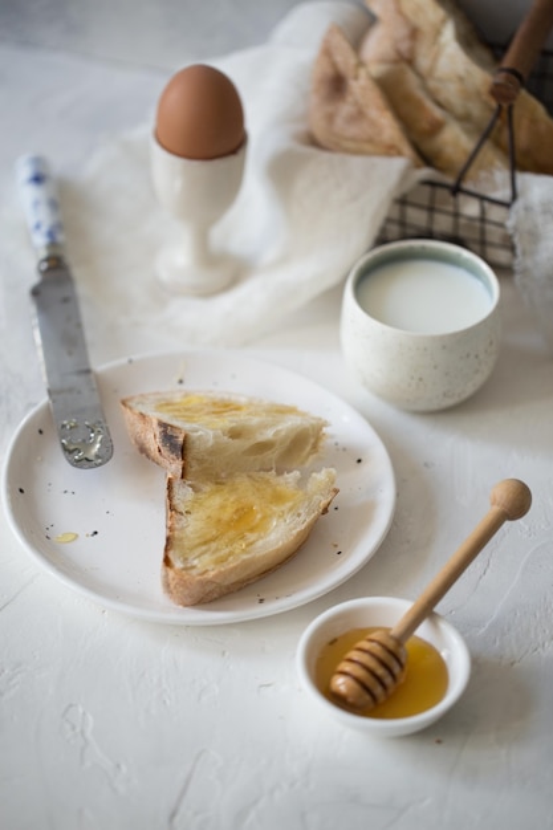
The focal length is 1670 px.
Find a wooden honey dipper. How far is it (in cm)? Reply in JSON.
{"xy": [389, 646], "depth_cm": 66.5}
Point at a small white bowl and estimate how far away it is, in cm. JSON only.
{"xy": [386, 619], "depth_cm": 68.9}
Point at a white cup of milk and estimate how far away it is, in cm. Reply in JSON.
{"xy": [421, 324], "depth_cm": 80.1}
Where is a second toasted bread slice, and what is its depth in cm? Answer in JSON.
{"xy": [238, 529], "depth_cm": 71.8}
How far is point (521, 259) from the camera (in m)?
0.84
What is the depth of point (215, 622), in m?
0.70
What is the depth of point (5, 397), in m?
0.83
